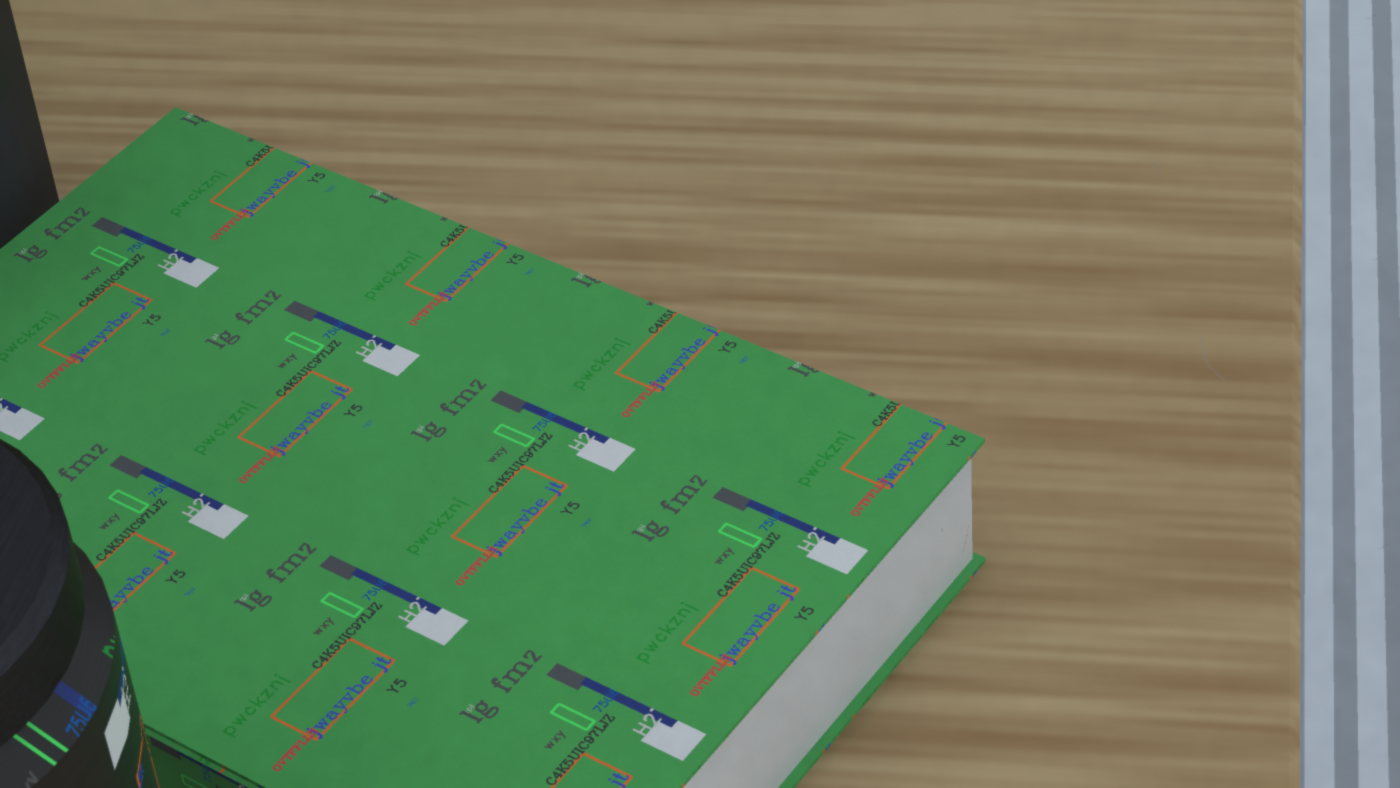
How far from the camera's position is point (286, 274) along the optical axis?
25.59 inches

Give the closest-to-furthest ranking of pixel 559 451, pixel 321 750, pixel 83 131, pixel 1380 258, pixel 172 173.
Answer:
1. pixel 321 750
2. pixel 559 451
3. pixel 172 173
4. pixel 83 131
5. pixel 1380 258

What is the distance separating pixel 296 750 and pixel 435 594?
0.041 metres

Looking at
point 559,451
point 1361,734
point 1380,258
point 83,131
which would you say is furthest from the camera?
point 1380,258

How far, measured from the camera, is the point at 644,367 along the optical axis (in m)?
0.623

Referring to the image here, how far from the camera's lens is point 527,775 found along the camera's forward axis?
55.1 cm

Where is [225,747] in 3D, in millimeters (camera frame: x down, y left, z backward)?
(59, 80, -560)

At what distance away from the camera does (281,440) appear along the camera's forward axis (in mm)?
615

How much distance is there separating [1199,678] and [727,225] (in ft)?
0.519

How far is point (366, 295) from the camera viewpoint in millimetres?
644

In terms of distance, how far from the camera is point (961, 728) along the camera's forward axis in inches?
23.44

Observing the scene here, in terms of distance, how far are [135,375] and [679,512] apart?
11.2 cm

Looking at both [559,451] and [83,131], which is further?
[83,131]

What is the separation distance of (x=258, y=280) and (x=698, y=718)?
0.146 metres

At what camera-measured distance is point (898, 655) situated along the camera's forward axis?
607 mm

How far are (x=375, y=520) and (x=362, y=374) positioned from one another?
0.130 feet

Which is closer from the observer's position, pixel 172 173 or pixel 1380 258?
pixel 172 173

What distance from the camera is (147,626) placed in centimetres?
58.2

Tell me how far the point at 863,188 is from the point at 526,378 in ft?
0.381

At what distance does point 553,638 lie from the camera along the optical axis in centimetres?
57.4

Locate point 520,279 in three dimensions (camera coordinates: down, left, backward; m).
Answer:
(-0.022, 0.035, -0.644)

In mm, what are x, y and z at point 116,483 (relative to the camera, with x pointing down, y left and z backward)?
(16, 107, -609)
